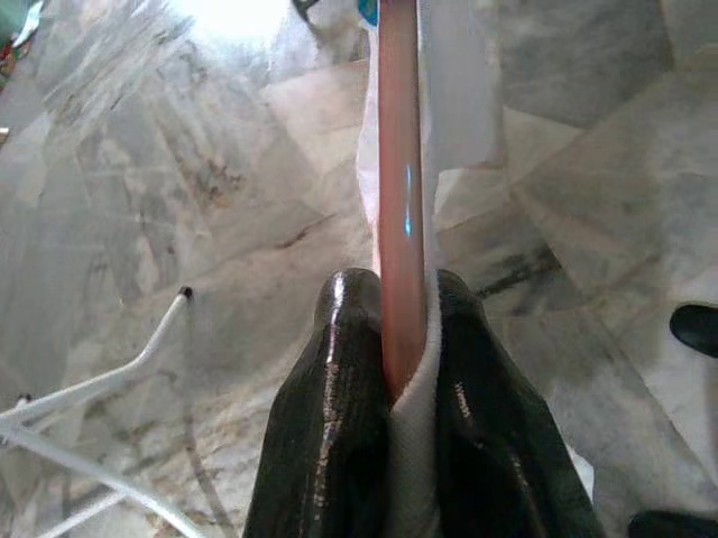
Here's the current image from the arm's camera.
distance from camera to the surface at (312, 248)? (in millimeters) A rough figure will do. 983
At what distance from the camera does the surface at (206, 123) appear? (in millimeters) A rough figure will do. 1277
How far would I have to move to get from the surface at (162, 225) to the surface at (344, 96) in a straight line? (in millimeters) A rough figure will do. 579
